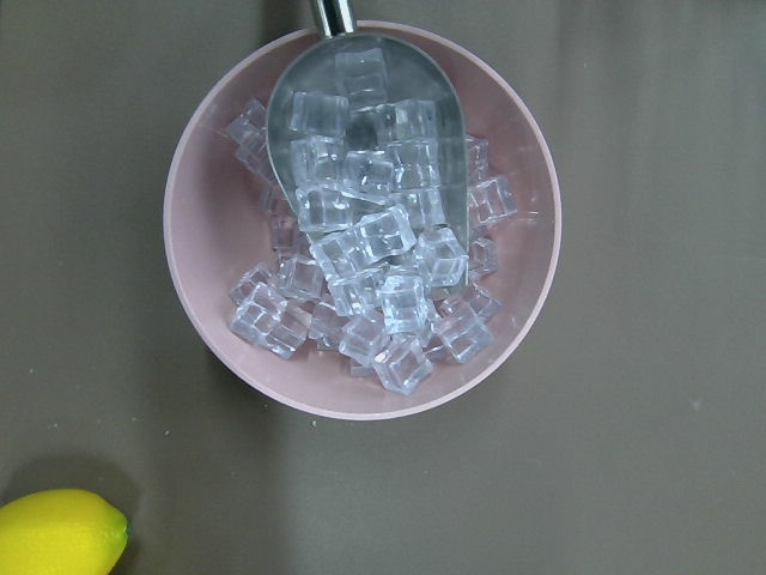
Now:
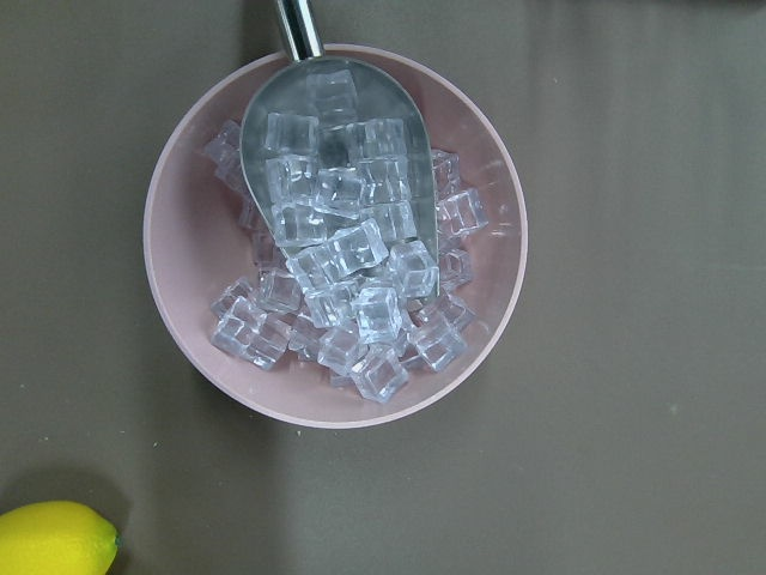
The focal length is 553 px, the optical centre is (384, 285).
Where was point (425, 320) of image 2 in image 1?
[449, 310]
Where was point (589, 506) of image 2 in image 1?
[608, 502]
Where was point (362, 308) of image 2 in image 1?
[387, 297]
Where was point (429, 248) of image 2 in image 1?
[458, 236]
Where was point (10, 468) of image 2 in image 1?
[17, 455]
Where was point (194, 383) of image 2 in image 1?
[208, 371]
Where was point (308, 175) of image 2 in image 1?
[334, 157]
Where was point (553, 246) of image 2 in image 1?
[578, 237]
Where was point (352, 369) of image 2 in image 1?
[375, 359]
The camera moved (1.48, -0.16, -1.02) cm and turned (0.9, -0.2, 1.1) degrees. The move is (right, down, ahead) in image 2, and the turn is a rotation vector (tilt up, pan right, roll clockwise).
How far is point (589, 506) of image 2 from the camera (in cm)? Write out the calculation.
In image 1: (608, 502)
Lens distortion: small
Corrected for the turn = (608, 502) rotated by (-0.9, 0.2, -1.1) degrees = (616, 508)
Parallax in x = 616 - 589 = 27 px
Pixels from centre = 616 - 384 = 232 px
Depth = (focal length * move right - pixels from centre * move ahead) / parallax = (553 * 1.48 - 232 * (-1.02)) / 27 = (818.44 - (-236.64)) / 27 = 1055.08 / 27 = 39.1 cm
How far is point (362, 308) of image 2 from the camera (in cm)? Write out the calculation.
In image 1: (387, 297)
Lens distortion: small
Corrected for the turn = (387, 297) rotated by (-0.9, 0.2, -1.1) degrees = (389, 306)
Parallax in x = 389 - 362 = 27 px
Pixels from centre = 389 - 384 = 5 px
Depth = (focal length * move right - pixels from centre * move ahead) / parallax = (553 * 1.48 - 5 * (-1.02)) / 27 = (818.44 - (-5.1)) / 27 = 823.54 / 27 = 30.5 cm
